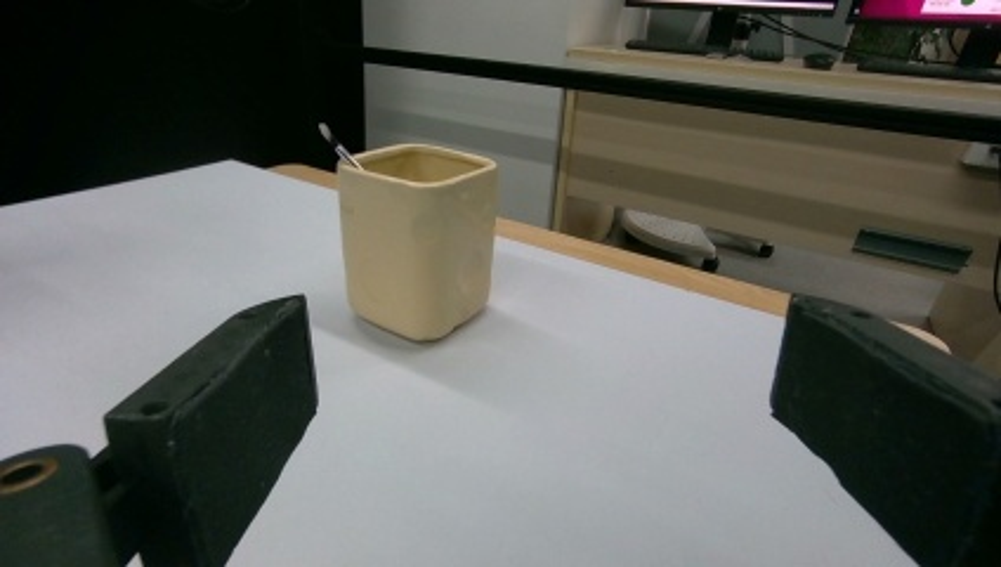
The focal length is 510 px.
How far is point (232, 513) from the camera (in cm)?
6.7
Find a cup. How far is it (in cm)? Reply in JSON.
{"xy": [419, 239], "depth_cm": 29.2}
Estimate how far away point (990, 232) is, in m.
1.087
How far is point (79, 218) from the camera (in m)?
0.480
